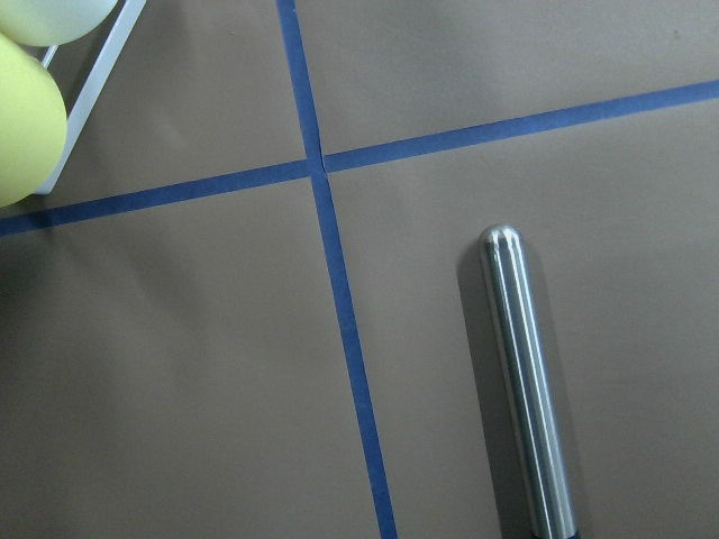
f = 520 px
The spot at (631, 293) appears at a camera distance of 295 mm.
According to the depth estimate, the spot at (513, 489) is 305 mm from the camera.
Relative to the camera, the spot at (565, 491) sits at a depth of 286 mm.
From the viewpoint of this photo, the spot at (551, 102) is 287 mm away.
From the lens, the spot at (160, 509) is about 309 mm away.
